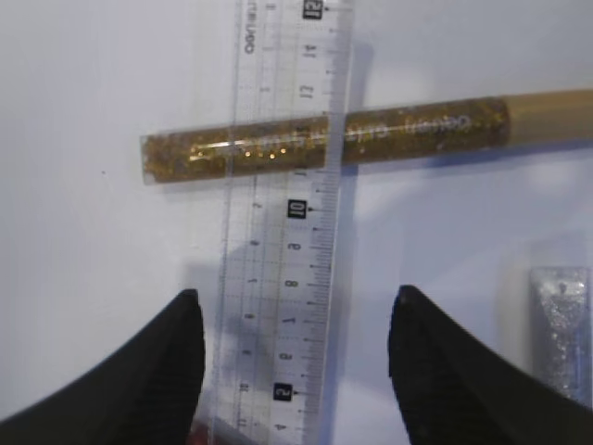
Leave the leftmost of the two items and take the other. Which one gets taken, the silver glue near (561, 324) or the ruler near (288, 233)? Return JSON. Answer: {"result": "the silver glue"}
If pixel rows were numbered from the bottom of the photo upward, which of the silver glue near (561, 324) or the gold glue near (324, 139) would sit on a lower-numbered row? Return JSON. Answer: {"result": "the silver glue"}
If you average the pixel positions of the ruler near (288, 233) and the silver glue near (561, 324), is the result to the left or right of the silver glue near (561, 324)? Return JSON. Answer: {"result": "left"}
